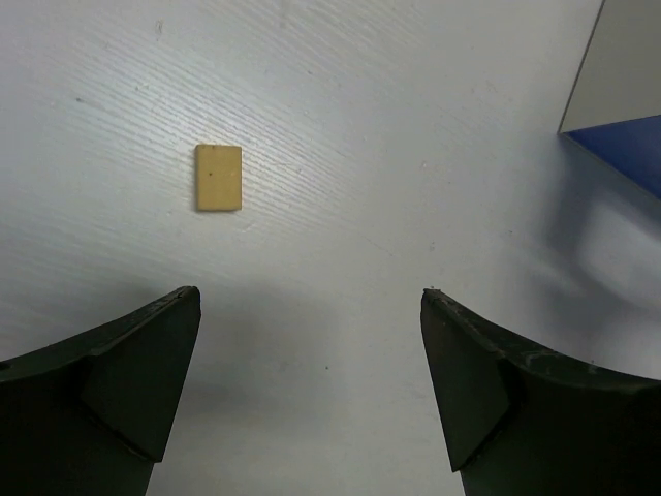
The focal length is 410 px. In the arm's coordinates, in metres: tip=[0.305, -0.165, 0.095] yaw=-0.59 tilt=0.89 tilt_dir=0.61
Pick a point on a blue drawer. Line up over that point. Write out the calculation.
Blue drawer: at (620, 145)
Going straight down, the gripper lands at: (252, 272)
Offset right in the image ≈ 0.257 m
Offset up in the image ≈ 0.083 m
Image right, in the arm's axes = (cos(yaw), sin(yaw)) = (cos(-0.59), sin(-0.59)) = (0.831, -0.556)
Image up, in the arm's axes = (-sin(yaw), cos(yaw)) = (0.556, 0.831)
Move = offset right * image right + offset up * image up = 0.257 * (0.831, -0.556) + 0.083 * (0.556, 0.831) = (0.260, -0.074) m
Target = tip + move = (0.305, -0.165) + (0.260, -0.074) = (0.565, -0.239) m
Distance to move = sqrt(0.260^2 + (-0.074)^2) = 0.270 m
Already lined up (within 0.02 m)? 0.270 >= 0.02, so no
